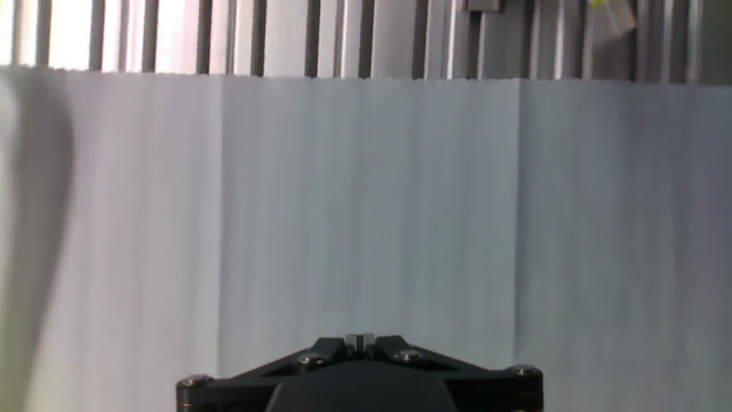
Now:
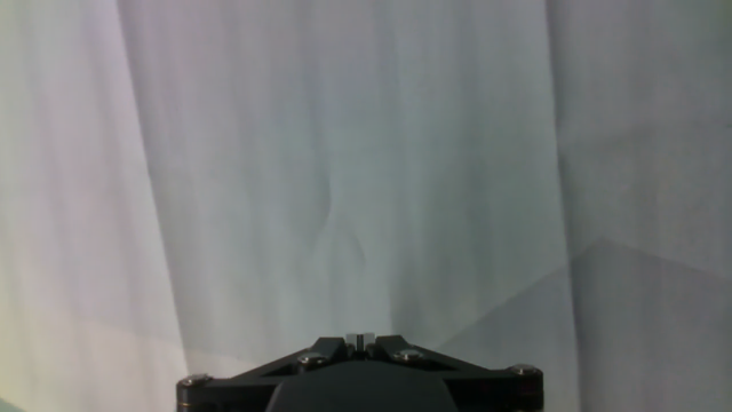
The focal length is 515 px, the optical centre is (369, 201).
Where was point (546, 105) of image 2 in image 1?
[506, 333]
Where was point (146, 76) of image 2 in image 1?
[231, 264]
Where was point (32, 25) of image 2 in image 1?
[147, 211]
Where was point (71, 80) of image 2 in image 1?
[170, 257]
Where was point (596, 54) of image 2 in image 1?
[540, 307]
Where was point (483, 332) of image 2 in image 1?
out of view
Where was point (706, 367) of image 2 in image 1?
out of view
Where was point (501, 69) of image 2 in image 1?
[480, 305]
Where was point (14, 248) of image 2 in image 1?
[88, 375]
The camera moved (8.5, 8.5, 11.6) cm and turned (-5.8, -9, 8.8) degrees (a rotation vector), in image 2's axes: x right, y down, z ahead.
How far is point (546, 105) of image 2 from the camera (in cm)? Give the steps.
In image 1: (506, 333)
Lens distortion: small
With the camera's turn undone = (506, 333) rotated by (5.8, 9, -8.8) degrees = (609, 255)
Shift in y = 255 - 105 = 150 px
Pixels from centre = 255 - 201 = 54 px
Depth = (focal length * move down - pixels from centre * move ahead) / shift = (515 * 8.5 - 54 * 11.6) / 150 = (4377.5 - 626.4) / 150 = 3751.1 / 150 = 25.0 cm
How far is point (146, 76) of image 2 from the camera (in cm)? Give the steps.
In image 1: (231, 264)
Lens distortion: small
With the camera's turn undone = (231, 264) rotated by (5.8, 9, -8.8) degrees = (322, 224)
Shift in x = 322 - 146 = 176 px
Pixels from centre = 322 - 369 = -47 px
Depth = (focal length * move right - pixels from centre * move ahead) / shift = (515 * 8.5 - (-47) * 11.6) / 176 = (4377.5 - (-545.2)) / 176 = 4922.7 / 176 = 28.0 cm
